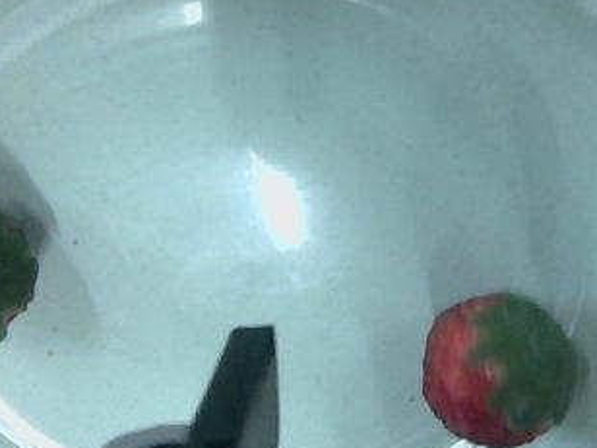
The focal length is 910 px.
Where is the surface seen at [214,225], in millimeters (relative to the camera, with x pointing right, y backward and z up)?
(-18, -198, 0)

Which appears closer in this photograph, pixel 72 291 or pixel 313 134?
pixel 313 134

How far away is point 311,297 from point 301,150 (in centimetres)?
3.8

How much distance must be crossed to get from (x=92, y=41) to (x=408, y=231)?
0.08m

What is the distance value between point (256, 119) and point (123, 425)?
0.09 m

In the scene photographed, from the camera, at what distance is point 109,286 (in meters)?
0.21

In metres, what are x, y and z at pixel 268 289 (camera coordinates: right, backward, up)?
(-0.007, -0.207, -0.015)

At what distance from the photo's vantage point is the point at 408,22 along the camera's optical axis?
167mm

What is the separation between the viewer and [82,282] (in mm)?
207

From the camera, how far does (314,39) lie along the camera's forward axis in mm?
172

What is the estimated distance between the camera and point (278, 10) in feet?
0.55

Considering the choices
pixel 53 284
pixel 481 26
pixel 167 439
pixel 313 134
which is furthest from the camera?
pixel 53 284

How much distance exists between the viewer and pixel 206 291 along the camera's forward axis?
0.21m

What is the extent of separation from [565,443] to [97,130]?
129 mm

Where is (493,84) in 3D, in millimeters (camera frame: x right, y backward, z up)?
(38, -173, 27)

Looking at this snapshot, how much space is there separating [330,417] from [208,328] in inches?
1.53

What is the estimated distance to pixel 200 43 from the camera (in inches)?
6.87

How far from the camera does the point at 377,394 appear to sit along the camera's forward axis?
0.22 m

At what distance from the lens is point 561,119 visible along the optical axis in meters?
0.17

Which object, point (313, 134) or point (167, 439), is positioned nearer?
point (167, 439)

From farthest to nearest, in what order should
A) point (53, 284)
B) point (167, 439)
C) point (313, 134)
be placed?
point (53, 284), point (313, 134), point (167, 439)

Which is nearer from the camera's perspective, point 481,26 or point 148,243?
point 481,26
